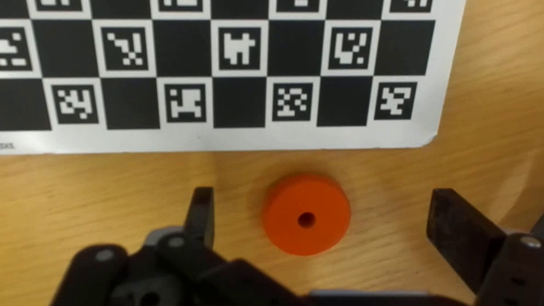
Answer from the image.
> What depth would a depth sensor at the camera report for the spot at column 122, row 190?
0.165 m.
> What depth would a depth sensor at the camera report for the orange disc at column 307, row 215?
0.173 m.
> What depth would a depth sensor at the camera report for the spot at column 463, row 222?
0.139 m.
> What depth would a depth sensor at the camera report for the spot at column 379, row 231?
0.187 m.
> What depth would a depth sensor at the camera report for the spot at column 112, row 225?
0.170 m.
